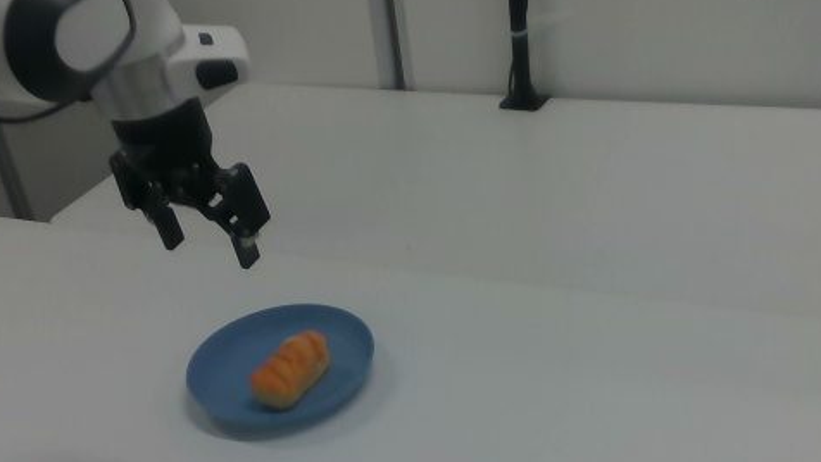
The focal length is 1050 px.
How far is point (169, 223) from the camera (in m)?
0.979
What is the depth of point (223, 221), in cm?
90.9
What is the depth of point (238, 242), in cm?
92.6
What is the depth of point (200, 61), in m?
0.824
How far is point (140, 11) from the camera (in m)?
0.784
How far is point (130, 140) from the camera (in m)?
0.855
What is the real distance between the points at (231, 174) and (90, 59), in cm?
17.3
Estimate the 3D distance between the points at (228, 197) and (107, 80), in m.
0.136
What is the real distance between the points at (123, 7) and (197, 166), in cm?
16.5
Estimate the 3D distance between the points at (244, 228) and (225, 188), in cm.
4.1
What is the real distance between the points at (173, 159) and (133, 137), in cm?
3.6
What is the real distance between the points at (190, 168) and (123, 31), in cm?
15.7
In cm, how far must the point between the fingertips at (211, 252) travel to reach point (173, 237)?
4.4
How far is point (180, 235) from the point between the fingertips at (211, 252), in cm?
4.4
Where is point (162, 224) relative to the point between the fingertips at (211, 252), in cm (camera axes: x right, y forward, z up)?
-4.5, -0.1, 2.6
